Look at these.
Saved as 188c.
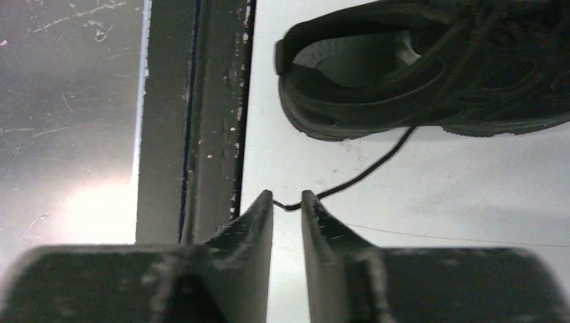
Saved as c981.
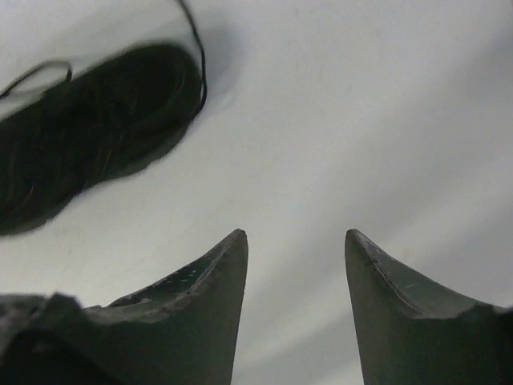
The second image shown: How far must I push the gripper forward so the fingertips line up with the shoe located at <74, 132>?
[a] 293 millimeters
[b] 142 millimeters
b
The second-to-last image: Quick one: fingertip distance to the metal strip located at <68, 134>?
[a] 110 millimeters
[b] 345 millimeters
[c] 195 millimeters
b
